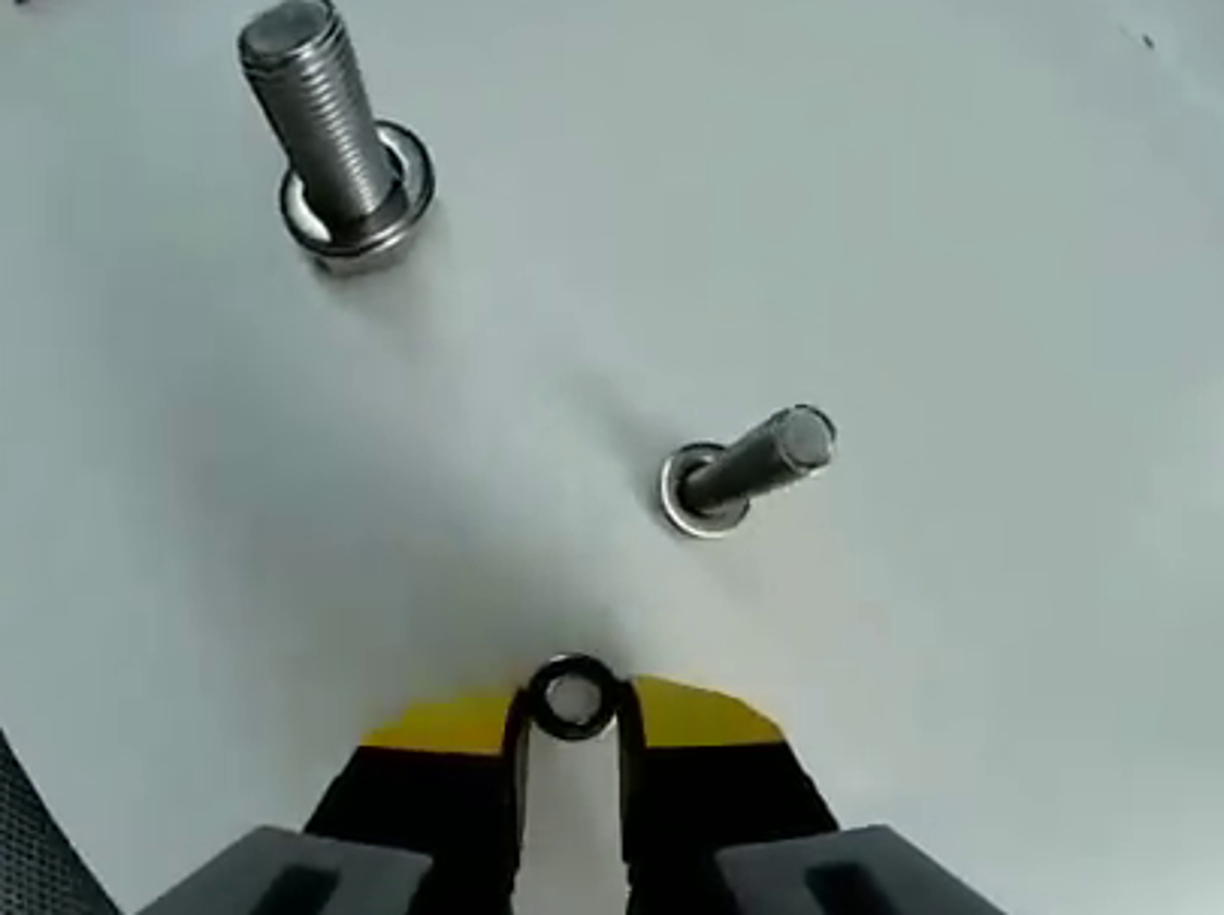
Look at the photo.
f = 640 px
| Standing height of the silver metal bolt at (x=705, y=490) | 6.0cm |
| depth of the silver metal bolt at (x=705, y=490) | 11.4cm |
